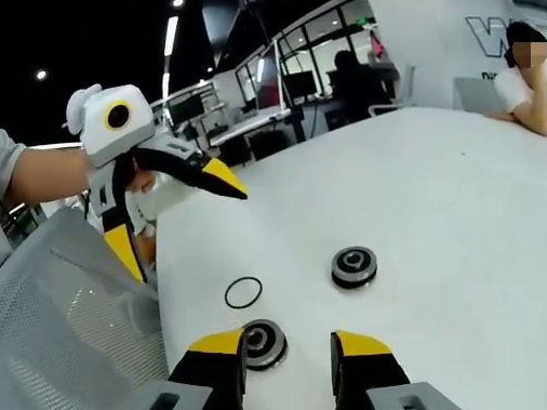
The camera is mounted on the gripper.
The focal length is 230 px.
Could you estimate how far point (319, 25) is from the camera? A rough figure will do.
122 inches
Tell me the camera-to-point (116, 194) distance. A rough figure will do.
7 inches
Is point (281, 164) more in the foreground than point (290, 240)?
no
